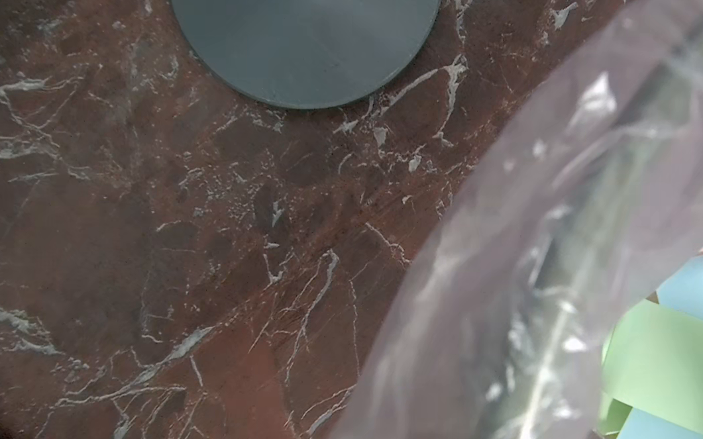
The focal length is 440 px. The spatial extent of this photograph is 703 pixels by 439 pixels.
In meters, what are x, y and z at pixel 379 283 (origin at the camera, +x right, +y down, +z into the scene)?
(0.022, 0.044, 0.325)

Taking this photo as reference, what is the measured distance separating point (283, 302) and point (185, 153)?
0.126 meters

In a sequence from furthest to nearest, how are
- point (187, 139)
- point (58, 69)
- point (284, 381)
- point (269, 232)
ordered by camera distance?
point (58, 69) → point (187, 139) → point (269, 232) → point (284, 381)

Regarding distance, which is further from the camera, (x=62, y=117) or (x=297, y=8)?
(x=62, y=117)

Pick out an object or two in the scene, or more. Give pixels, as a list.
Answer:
- clear plastic bag (510, 300)

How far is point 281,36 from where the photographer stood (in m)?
0.361

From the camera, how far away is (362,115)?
1.153 ft

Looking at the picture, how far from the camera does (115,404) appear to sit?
346mm

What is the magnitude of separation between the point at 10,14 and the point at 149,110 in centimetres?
12.3

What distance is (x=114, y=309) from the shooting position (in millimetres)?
359

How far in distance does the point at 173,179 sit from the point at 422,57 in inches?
7.93

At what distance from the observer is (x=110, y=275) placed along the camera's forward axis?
364mm

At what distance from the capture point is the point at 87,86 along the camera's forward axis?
39.5cm

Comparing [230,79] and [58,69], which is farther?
[58,69]

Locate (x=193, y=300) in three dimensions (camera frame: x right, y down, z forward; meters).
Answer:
(-0.108, 0.057, 0.349)

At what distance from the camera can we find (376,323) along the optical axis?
320 mm

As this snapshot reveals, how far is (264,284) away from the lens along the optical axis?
1.121ft

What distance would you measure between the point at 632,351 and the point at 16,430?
408mm
